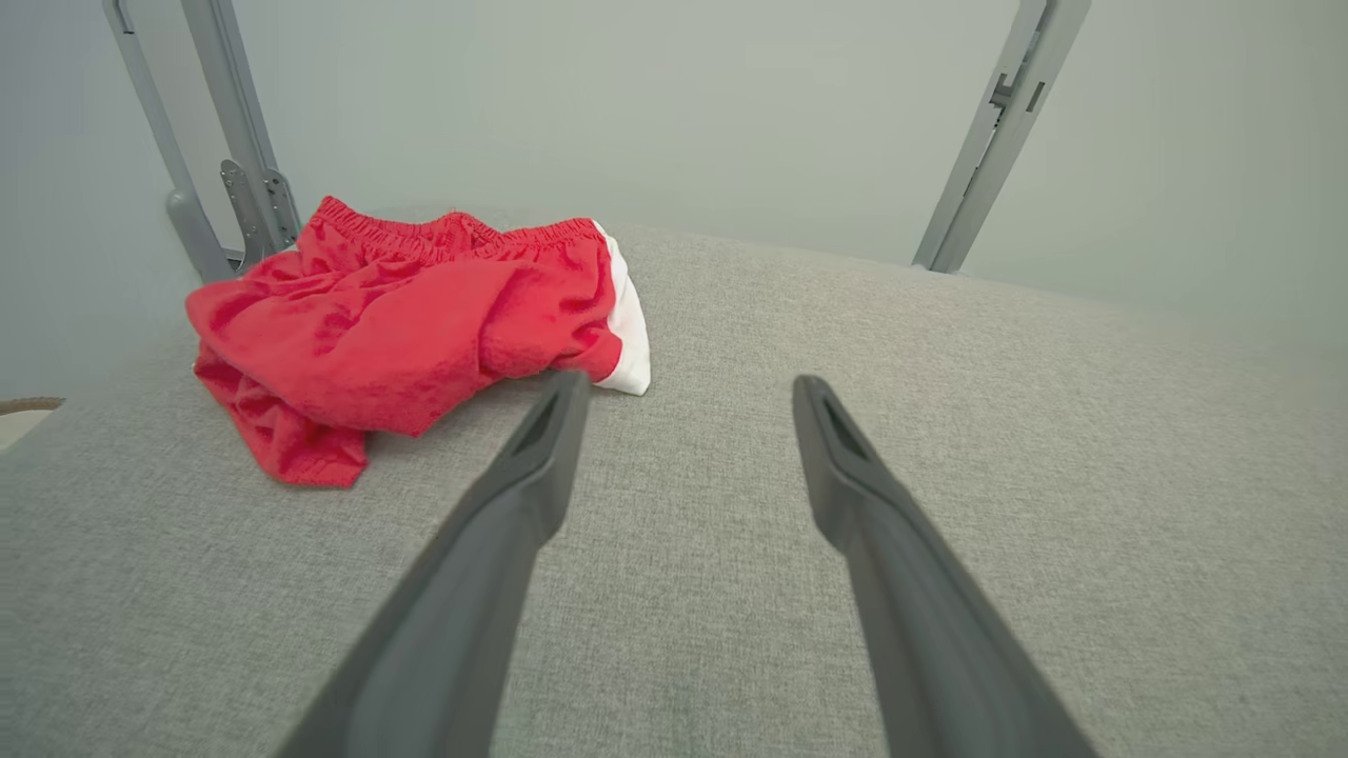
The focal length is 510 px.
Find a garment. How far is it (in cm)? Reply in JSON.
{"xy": [395, 314], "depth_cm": 22.0}
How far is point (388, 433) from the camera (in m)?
0.220
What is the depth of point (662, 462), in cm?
22.2
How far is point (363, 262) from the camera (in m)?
0.296
